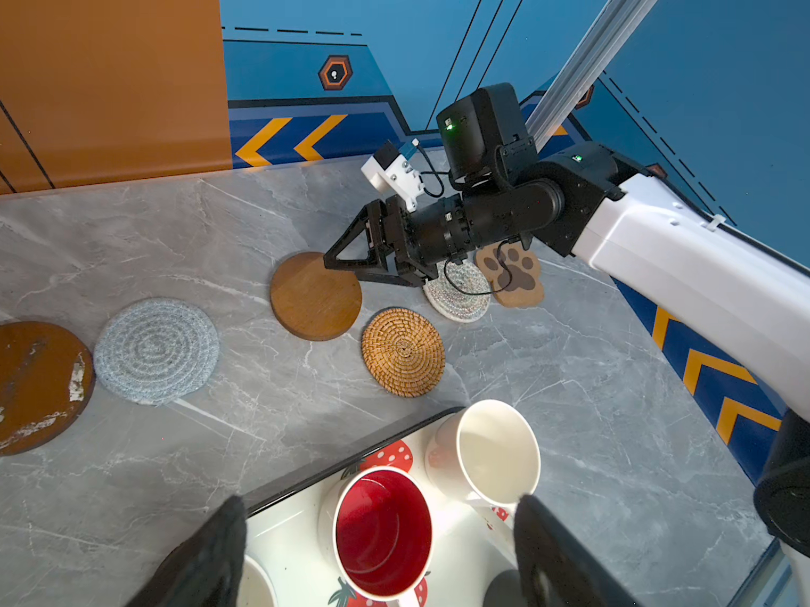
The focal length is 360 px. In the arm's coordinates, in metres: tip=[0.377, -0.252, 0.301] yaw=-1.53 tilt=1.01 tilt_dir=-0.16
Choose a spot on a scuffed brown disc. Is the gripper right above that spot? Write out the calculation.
Scuffed brown disc: pixel (8, 387)
Going straight down, the gripper lands at: (287, 527)
Offset right in the picture ≈ -0.244 m
Offset up in the picture ≈ 0.098 m
Picture right, in the arm's axes = (cos(yaw), sin(yaw)) = (cos(-1.53), sin(-1.53)) = (0.041, -0.999)
Picture up, in the arm's axes = (-sin(yaw), cos(yaw)) = (0.999, 0.041)
Move = offset right · picture right + offset up · picture up = -0.244 · (0.041, -0.999) + 0.098 · (0.999, 0.041) = (0.088, 0.248) m
New position = tip + move = (0.377, -0.252) + (0.088, 0.248) = (0.465, -0.004) m
Distance to move = √(0.088² + 0.248²) = 0.263 m
Lined up (within 0.02 m)? 0.263 ≥ 0.02, so no
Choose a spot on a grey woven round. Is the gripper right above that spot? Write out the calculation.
Grey woven round: pixel (156, 350)
Going straight down, the gripper lands at: (287, 527)
Offset right in the picture ≈ -0.144 m
Offset up in the picture ≈ 0.144 m
Picture right, in the arm's axes = (cos(yaw), sin(yaw)) = (cos(-1.53), sin(-1.53)) = (0.041, -0.999)
Picture up, in the arm's axes = (-sin(yaw), cos(yaw)) = (0.999, 0.041)
Move = offset right · picture right + offset up · picture up = -0.144 · (0.041, -0.999) + 0.144 · (0.999, 0.041) = (0.138, 0.150) m
New position = tip + move = (0.377, -0.252) + (0.138, 0.150) = (0.515, -0.102) m
Distance to move = √(0.138² + 0.150²) = 0.204 m
Lined up (within 0.02 m)? 0.204 ≥ 0.02, so no
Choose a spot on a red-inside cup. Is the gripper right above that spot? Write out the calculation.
Red-inside cup: pixel (382, 534)
Going straight down, the gripper lands at: (287, 527)
Offset right in the picture ≈ 0.088 m
Offset up in the picture ≈ -0.007 m
Picture right, in the arm's axes = (cos(yaw), sin(yaw)) = (cos(-1.53), sin(-1.53)) = (0.041, -0.999)
Picture up, in the arm's axes = (-sin(yaw), cos(yaw)) = (0.999, 0.041)
Move = offset right · picture right + offset up · picture up = 0.088 · (0.041, -0.999) + (-0.007) · (0.999, 0.041) = (-0.003, -0.088) m
New position = tip + move = (0.377, -0.252) + (-0.003, -0.088) = (0.374, -0.340) m
Distance to move = √((-0.003)² + (-0.088)²) = 0.088 m
Lined up (within 0.02 m)? 0.088 ≥ 0.02, so no
